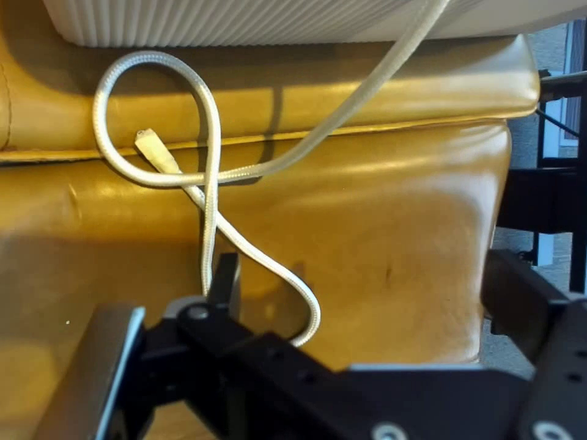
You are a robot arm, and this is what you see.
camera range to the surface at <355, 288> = 34.6 centimeters
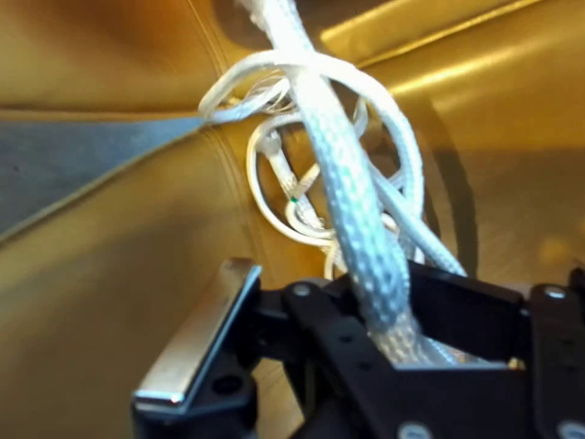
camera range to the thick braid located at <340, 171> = 13.6 centimeters
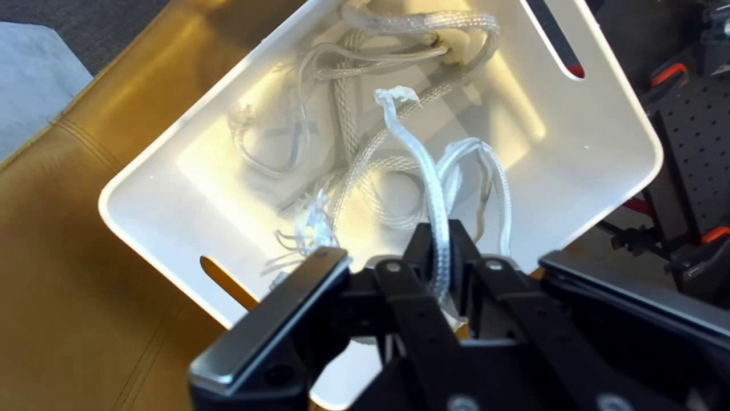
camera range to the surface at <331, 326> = 10.0 centimeters
